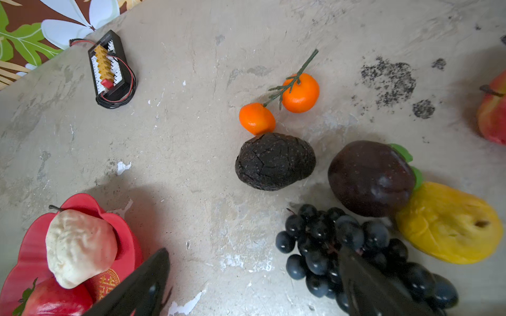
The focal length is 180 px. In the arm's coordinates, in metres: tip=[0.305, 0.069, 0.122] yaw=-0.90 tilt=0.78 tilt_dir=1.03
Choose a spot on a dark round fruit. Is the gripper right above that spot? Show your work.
Dark round fruit: at (285, 241)
Spot straight below the gripper: (277, 236)
Gap right in the image ~ 0.007 m
Gap up in the image ~ -0.004 m
Image right, in the arm's axes = (cos(yaw), sin(yaw)) = (cos(-0.90), sin(-0.90)) = (0.622, -0.783)
Image up, in the arm's axes = (-sin(yaw), cos(yaw)) = (0.783, 0.622)
Move = gap right * image right + gap up * image up = 0.007 * (0.622, -0.783) + (-0.004) * (0.783, 0.622) = (0.001, -0.008) m
Goal = tip + move = (0.305, 0.069) + (0.001, -0.008) = (0.306, 0.061) m
Distance to move = sqrt(0.001**2 + (-0.008)**2) = 0.008 m
Lined up (within 0.02 m)? 0.008 < 0.02, so yes
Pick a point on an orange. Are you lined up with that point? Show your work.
Orange: at (257, 120)
Spot straight below the gripper: (277, 236)
Gap right in the image ~ -0.018 m
Gap up in the image ~ 0.110 m
Image right, in the arm's axes = (cos(yaw), sin(yaw)) = (cos(-0.90), sin(-0.90)) = (0.622, -0.783)
Image up, in the arm's axes = (-sin(yaw), cos(yaw)) = (0.783, 0.622)
Move = gap right * image right + gap up * image up = -0.018 * (0.622, -0.783) + 0.110 * (0.783, 0.622) = (0.075, 0.083) m
Goal = tip + move = (0.305, 0.069) + (0.075, 0.083) = (0.380, 0.152) m
Distance to move = sqrt(0.075**2 + 0.083**2) = 0.112 m
Lined up (within 0.02 m)? 0.112 >= 0.02, so no
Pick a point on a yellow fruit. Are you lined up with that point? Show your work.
Yellow fruit: at (450, 224)
Spot straight below the gripper: (277, 236)
Gap right in the image ~ 0.119 m
Gap up in the image ~ 0.014 m
Image right, in the arm's axes = (cos(yaw), sin(yaw)) = (cos(-0.90), sin(-0.90)) = (0.622, -0.783)
Image up, in the arm's axes = (-sin(yaw), cos(yaw)) = (0.783, 0.622)
Move = gap right * image right + gap up * image up = 0.119 * (0.622, -0.783) + 0.014 * (0.783, 0.622) = (0.085, -0.084) m
Goal = tip + move = (0.305, 0.069) + (0.085, -0.084) = (0.390, -0.015) m
Distance to move = sqrt(0.085**2 + (-0.084)**2) = 0.120 m
Lined up (within 0.02 m)? 0.120 >= 0.02, so no
